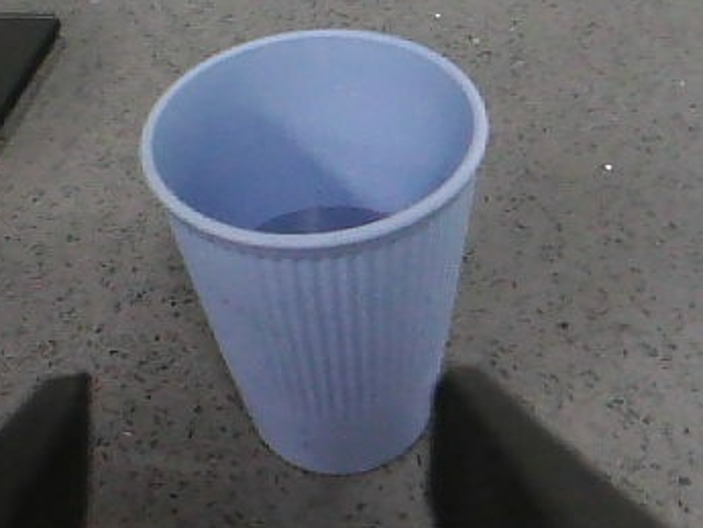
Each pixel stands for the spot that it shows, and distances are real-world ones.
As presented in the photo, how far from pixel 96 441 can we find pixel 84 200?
4.50 inches

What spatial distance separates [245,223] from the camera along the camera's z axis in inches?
11.26

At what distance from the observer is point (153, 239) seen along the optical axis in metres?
0.368

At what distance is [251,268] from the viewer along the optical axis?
21.9cm

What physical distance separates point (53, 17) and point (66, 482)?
397mm

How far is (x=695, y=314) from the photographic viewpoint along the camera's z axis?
0.330 m

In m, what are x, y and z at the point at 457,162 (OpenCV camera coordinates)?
(0.026, -0.025, 0.244)

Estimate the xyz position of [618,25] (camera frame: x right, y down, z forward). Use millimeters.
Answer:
(117, -105, 444)

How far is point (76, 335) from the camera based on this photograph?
13.28 inches

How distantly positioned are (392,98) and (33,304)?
6.27 inches

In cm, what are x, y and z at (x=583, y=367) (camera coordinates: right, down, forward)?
(7.1, 3.1, 31.7)

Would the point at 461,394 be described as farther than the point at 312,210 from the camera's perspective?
No

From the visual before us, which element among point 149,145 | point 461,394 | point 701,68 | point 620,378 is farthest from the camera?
point 701,68

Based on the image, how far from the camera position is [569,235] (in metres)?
0.357

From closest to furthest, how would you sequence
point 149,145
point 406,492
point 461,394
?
point 461,394, point 149,145, point 406,492

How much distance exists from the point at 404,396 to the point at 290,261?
0.232ft

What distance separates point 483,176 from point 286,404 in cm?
15.1

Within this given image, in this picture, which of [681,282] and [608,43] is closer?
[681,282]

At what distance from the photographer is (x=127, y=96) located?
0.434 metres

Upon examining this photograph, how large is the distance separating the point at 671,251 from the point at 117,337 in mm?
190

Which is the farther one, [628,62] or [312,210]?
[628,62]

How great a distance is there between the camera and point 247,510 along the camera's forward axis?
0.947 ft

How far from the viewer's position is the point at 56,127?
0.422 m
